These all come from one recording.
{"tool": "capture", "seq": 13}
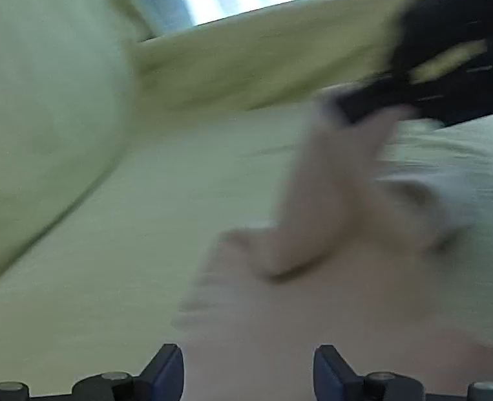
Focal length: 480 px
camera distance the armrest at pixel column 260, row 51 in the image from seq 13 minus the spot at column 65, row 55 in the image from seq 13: 133 mm
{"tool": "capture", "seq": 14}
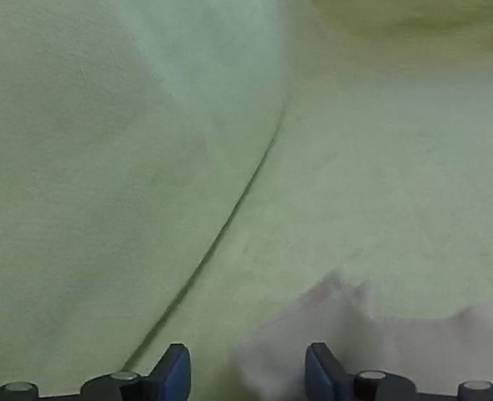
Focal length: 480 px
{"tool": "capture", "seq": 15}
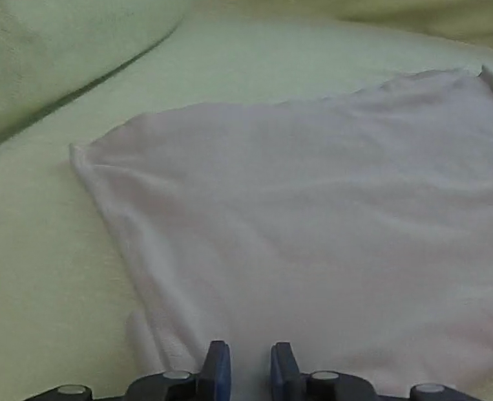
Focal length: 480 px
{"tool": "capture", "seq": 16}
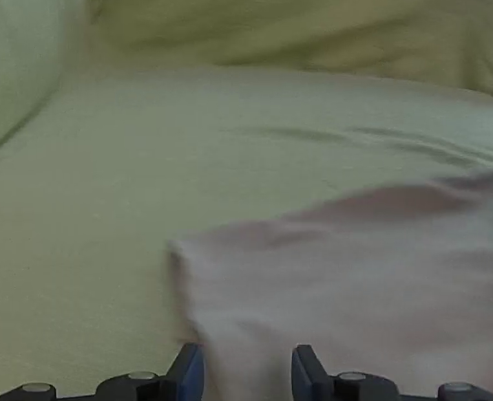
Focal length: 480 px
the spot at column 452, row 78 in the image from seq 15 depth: 395 mm
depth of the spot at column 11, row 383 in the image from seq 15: 171 mm
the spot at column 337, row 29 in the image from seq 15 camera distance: 572 mm
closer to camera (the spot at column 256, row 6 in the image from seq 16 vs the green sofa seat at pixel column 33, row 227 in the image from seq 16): the green sofa seat at pixel column 33, row 227 in the image from seq 16
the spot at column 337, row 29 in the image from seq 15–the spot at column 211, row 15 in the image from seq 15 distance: 168 mm
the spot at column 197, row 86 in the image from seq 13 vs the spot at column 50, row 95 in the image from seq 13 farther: the spot at column 197, row 86 in the image from seq 13
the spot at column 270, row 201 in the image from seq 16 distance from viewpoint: 351 mm
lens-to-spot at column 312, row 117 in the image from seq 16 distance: 485 mm
